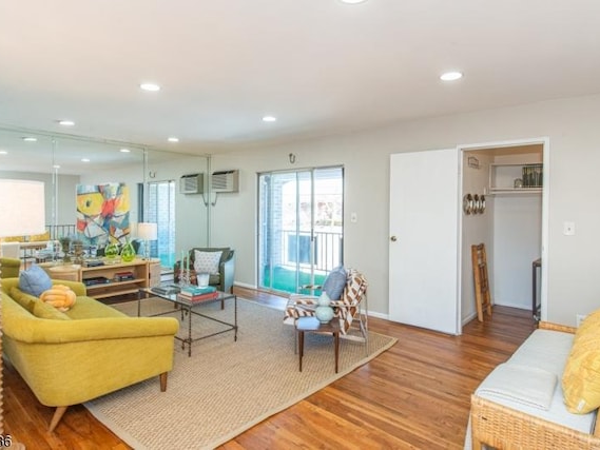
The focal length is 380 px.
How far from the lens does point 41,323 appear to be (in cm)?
216

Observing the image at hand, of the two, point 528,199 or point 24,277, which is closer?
point 24,277

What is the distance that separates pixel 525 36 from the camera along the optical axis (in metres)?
2.26

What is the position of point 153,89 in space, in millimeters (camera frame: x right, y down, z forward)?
(-1265, -1173, 3214)

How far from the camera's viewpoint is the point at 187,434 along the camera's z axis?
229 cm

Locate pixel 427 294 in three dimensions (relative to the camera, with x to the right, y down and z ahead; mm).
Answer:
(1455, 795, 4329)

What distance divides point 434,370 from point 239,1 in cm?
312

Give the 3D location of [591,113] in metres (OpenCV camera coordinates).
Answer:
(2.61, -1.00, 3.43)

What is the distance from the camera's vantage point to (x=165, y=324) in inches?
107

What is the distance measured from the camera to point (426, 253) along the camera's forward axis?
4.32m

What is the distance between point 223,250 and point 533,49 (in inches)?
177

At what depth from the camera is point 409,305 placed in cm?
447

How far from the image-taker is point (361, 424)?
2.46m

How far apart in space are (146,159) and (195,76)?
375cm

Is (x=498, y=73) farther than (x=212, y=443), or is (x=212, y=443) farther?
(x=498, y=73)

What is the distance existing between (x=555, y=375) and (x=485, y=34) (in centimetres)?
195

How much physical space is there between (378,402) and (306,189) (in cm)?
355

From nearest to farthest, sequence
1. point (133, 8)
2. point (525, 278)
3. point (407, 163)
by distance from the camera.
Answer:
point (133, 8), point (407, 163), point (525, 278)

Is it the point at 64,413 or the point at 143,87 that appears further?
the point at 143,87

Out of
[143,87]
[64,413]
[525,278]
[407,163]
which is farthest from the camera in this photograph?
[525,278]

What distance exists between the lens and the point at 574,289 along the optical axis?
11.6 feet

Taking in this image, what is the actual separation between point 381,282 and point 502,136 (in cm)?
217

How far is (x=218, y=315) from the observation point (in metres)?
4.74
